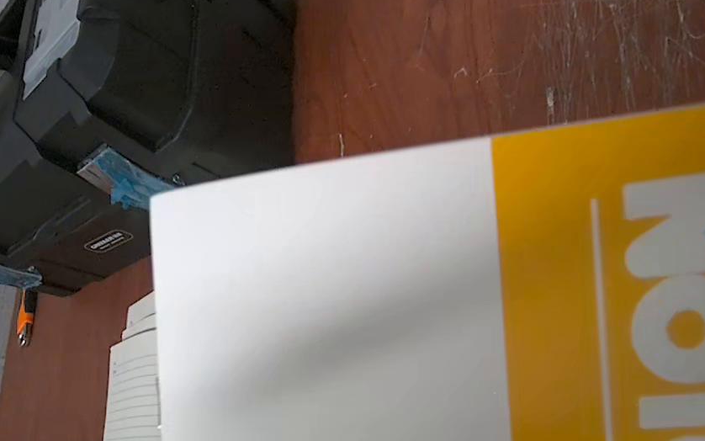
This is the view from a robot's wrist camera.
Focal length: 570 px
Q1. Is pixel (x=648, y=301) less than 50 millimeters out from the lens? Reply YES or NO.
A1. NO

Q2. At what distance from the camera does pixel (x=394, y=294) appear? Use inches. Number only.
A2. 5.1

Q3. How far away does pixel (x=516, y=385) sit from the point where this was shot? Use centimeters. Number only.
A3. 12.2

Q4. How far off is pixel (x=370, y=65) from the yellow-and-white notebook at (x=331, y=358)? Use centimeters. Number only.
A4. 34.5

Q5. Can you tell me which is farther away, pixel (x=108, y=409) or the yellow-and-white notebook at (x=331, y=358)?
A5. pixel (x=108, y=409)

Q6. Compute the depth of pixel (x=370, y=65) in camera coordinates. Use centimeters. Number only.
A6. 44.9

